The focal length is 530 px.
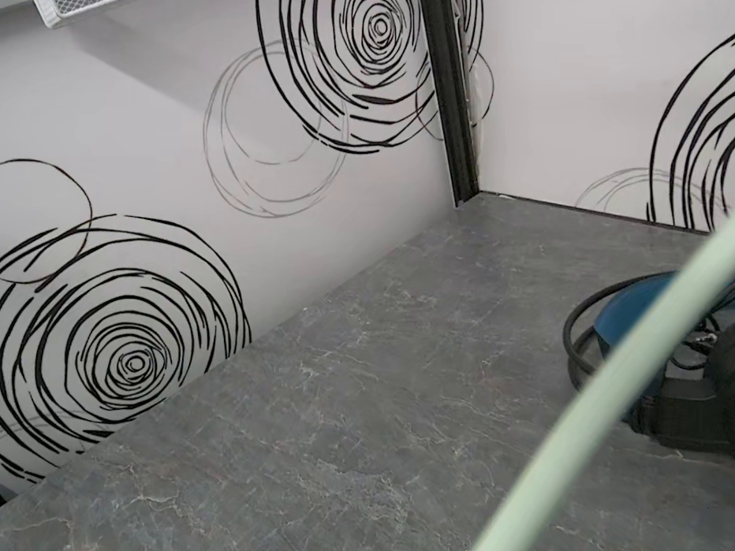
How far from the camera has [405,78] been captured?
75.8 centimetres

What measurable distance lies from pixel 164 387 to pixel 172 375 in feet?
0.053

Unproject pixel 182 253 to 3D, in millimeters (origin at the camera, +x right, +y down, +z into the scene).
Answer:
(-222, -23, 619)

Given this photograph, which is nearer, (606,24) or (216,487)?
(216,487)

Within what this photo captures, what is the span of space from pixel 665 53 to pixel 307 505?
1.819 feet

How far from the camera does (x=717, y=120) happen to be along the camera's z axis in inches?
22.36

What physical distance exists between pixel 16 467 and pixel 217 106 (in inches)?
17.25

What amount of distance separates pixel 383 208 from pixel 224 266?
252 millimetres

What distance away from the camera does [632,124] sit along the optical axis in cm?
63.8

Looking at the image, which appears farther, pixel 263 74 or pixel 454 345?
pixel 263 74

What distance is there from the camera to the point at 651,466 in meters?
0.364

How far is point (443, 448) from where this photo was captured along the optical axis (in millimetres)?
420

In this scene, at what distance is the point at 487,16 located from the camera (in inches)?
28.79

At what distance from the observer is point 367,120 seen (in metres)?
0.736

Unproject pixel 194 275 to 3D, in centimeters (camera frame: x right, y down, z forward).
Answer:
(-21.2, 0.1, 63.3)

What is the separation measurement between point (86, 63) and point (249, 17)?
186 mm

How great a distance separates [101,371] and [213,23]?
1.273ft

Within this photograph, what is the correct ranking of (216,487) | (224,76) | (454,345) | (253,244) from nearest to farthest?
(216,487) → (454,345) → (224,76) → (253,244)

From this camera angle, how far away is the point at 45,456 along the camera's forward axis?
570 millimetres

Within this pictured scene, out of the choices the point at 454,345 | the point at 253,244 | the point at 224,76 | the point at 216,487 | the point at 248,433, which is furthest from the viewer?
the point at 253,244

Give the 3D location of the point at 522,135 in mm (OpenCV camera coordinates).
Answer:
(214, -181, 763)

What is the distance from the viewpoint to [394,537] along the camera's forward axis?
14.38 inches

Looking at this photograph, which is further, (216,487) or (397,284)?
(397,284)
